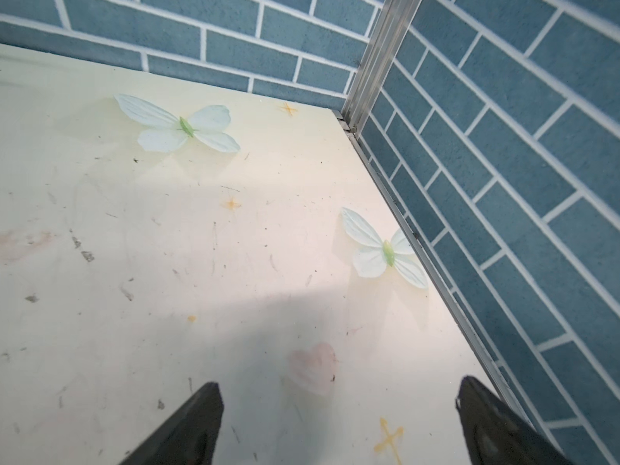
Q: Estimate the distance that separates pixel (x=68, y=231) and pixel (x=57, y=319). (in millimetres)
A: 59 mm
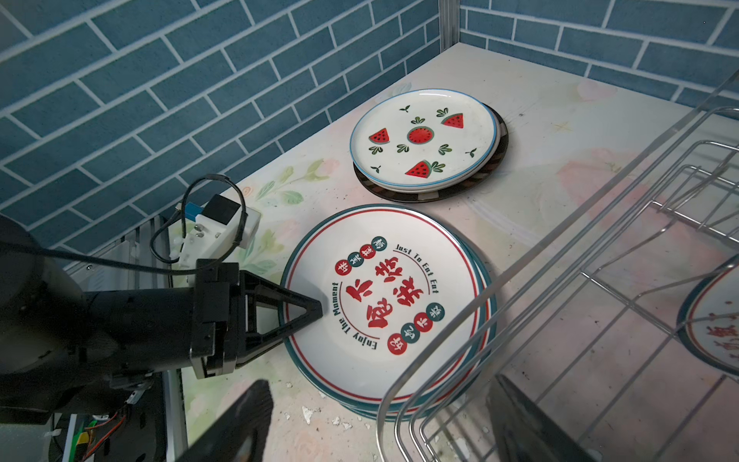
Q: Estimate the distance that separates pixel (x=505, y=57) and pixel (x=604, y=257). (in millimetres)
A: 429 mm
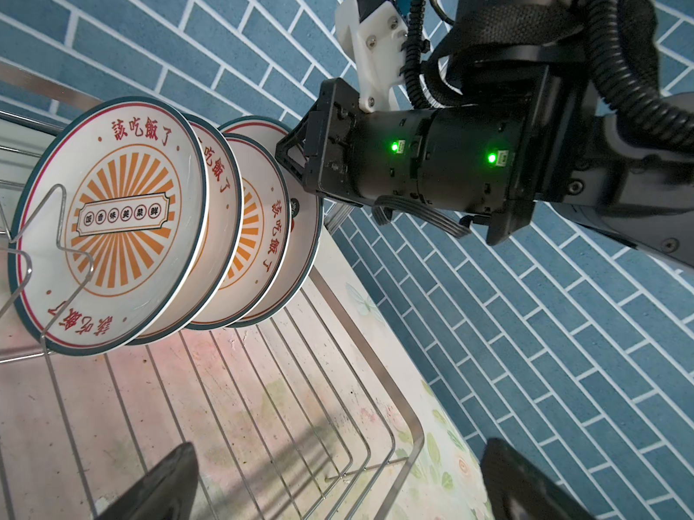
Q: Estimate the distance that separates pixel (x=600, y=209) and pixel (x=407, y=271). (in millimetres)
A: 585 mm
